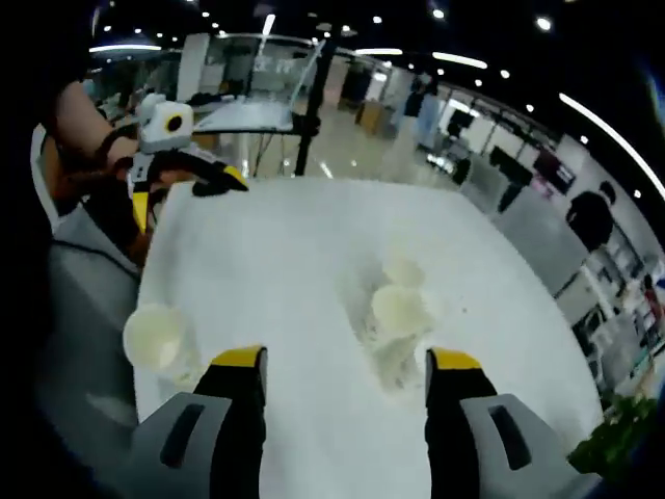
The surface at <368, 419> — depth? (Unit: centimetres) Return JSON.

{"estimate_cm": 22.2}

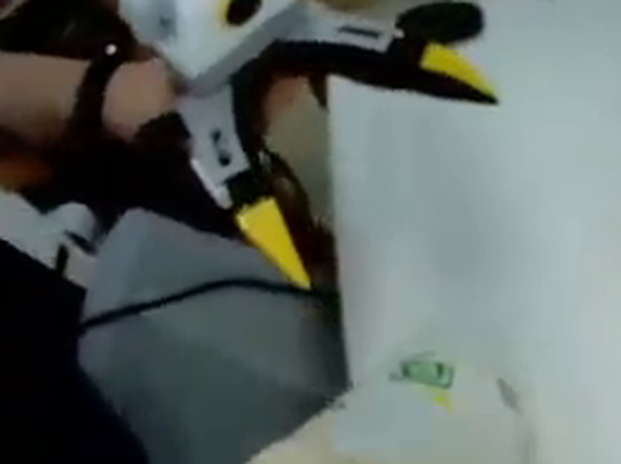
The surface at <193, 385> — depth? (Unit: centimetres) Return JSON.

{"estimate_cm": 30.0}

